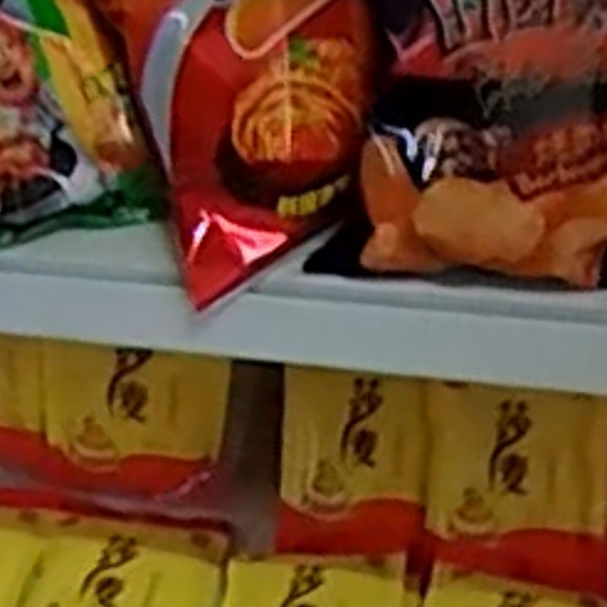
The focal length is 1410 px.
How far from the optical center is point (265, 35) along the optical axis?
22.11 inches

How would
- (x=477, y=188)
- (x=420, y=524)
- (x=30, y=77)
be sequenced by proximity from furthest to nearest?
1. (x=420, y=524)
2. (x=30, y=77)
3. (x=477, y=188)

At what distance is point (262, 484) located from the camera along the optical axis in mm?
892

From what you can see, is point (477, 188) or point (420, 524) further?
point (420, 524)

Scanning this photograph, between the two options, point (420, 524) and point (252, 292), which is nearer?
point (252, 292)

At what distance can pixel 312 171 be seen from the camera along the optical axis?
1.875ft

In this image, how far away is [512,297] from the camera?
0.570 metres

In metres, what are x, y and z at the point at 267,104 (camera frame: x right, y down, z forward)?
(-0.014, -0.078, 0.565)

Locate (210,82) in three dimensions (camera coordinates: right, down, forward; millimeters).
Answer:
(-37, -89, 571)

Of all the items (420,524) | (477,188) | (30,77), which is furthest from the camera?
(420,524)

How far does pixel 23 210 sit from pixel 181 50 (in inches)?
4.26

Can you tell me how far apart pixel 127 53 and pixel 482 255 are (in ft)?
0.565

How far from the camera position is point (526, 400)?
0.827m

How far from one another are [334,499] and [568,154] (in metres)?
0.380

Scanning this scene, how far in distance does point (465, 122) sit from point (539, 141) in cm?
2.8

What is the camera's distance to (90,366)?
88.2 cm

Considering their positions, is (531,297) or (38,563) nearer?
(531,297)

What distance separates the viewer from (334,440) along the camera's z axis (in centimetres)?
86.6

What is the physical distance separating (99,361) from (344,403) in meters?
0.154

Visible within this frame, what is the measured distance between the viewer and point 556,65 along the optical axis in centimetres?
53.3

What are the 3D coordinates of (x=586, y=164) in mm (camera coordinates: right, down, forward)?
(104, -51, 542)

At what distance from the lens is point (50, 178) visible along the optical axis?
61.9 cm

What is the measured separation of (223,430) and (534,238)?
0.376m
